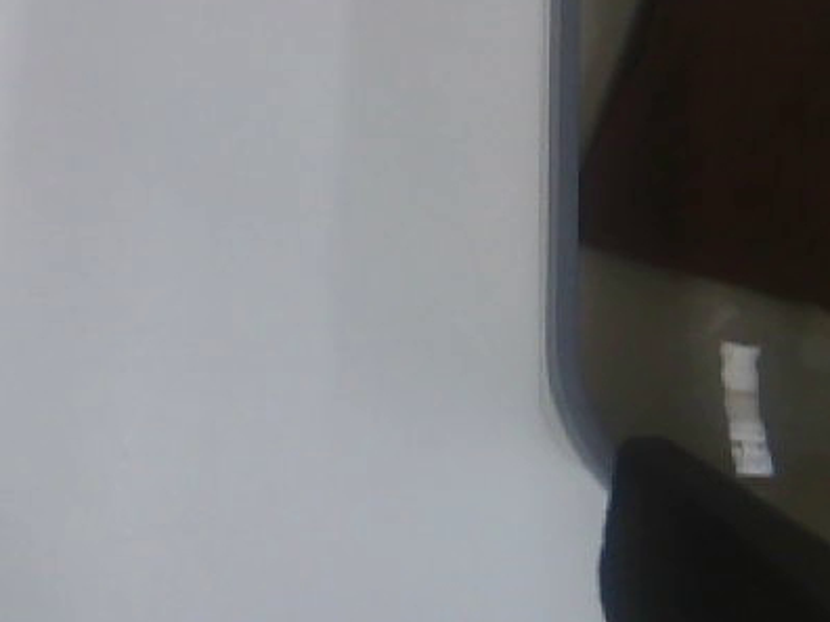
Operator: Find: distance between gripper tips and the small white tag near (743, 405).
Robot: It measures 0.360 m.
